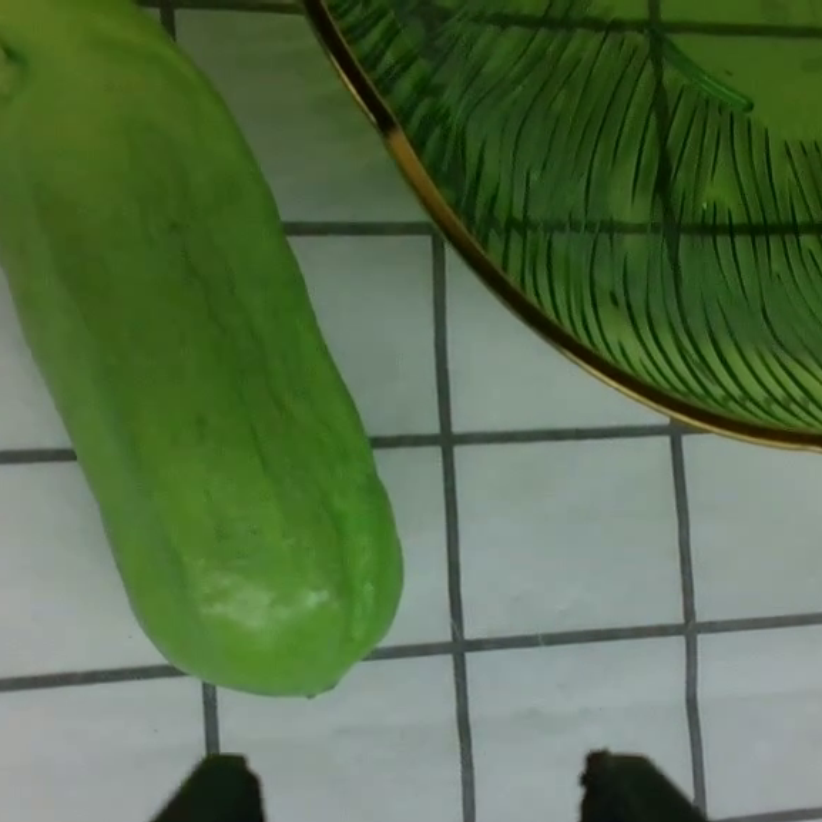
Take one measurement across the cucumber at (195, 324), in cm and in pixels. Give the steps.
Real span ≈ 4.3 cm
Edges: (46, 384), (304, 282)
Span in the image = √((304 − 46)² + (384 − 282)²) = 277 px
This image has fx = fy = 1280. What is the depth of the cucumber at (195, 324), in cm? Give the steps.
Distance = focal length × real span ÷ span in the image = 1280 × 4.3 ÷ 277 = 19.9 cm
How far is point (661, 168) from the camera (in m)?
0.255
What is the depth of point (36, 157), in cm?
18.8
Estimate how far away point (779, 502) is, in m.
0.262
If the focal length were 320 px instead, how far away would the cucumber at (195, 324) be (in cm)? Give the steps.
Distance = focal length × real span ÷ span in the image = 320 × 4.3 ÷ 277 = 5.0 cm
